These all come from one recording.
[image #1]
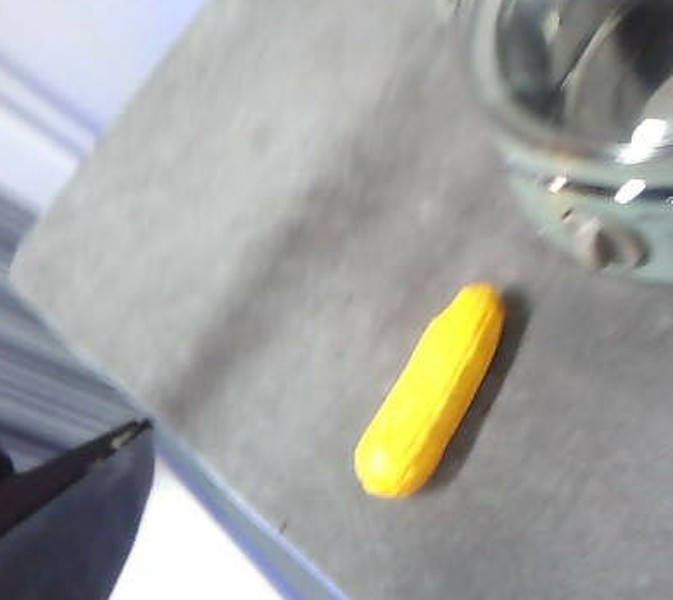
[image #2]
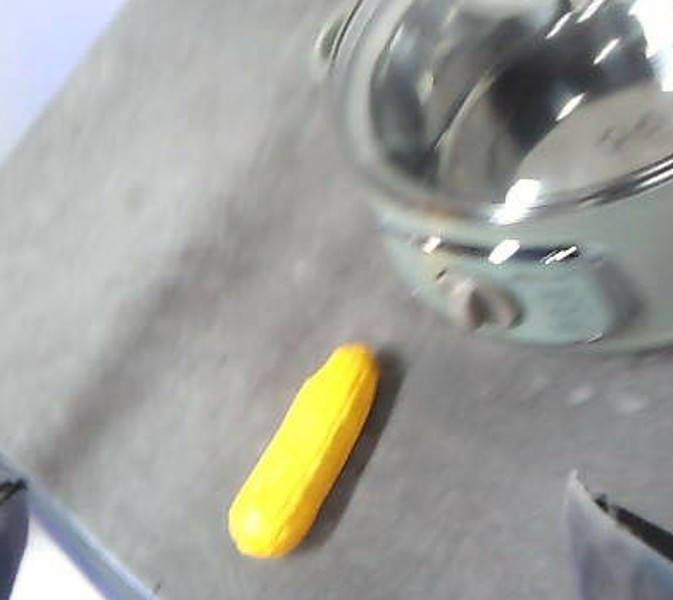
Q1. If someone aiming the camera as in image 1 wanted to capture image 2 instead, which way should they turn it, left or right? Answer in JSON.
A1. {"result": "right"}

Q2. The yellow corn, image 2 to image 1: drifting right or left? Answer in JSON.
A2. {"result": "right"}

